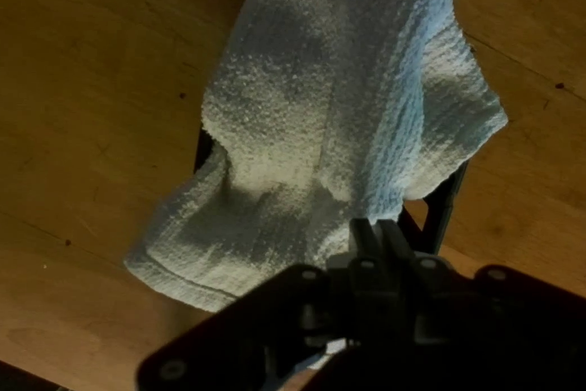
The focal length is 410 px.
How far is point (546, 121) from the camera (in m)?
0.33
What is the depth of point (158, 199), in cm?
35.7
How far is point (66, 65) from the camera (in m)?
0.33
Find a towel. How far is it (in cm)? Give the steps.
Location: (351, 105)
Edges: (205, 92), (425, 194)
Size in the image = sqrt((425 - 205)^2 + (194 - 92)^2) = 242 px
Physical size: about 11.5 cm
Distance from the camera = focal length * physical size / size in the image = 410 * 11.5 / 242 = 19.5 cm
